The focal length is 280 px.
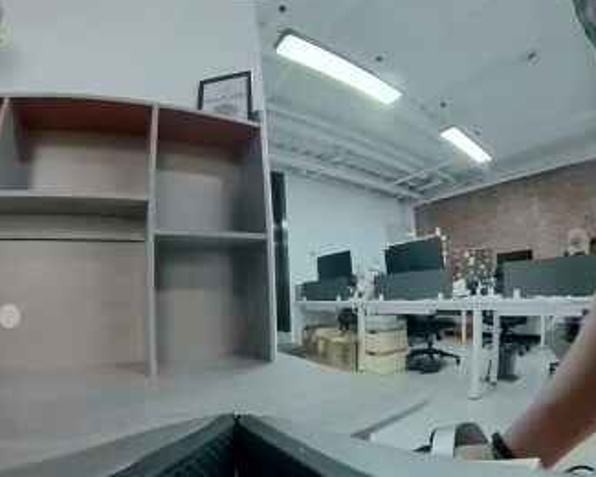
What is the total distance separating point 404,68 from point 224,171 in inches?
109.97

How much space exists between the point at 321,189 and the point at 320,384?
14.363 ft

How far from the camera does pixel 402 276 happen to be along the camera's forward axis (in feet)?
8.857

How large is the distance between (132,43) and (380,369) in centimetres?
324.7

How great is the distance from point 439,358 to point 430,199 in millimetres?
3302

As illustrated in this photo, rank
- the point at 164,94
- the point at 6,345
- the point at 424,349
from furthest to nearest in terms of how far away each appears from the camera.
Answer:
the point at 424,349 > the point at 164,94 > the point at 6,345

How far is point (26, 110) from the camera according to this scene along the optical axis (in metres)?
0.402

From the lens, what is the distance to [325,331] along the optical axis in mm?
3347

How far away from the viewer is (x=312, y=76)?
2.685 metres

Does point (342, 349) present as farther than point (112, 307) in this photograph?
Yes

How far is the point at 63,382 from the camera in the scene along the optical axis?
0.322m

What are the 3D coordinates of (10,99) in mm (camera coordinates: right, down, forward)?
(-544, -316, 347)

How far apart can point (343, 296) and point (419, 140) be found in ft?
8.269

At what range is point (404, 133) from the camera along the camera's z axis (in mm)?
3796

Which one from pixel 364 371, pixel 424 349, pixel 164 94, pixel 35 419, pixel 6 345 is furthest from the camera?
pixel 424 349

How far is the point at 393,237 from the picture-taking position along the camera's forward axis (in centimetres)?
541.0

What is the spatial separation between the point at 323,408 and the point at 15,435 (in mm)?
376

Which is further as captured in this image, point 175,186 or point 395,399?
point 175,186

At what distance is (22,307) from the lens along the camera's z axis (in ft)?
1.268

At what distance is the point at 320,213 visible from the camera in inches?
178.81

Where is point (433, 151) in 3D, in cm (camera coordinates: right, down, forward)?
(213.4, -138.0, 429.2)

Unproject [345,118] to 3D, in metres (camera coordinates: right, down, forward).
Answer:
(0.617, -1.486, 3.434)

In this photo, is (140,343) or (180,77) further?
(180,77)
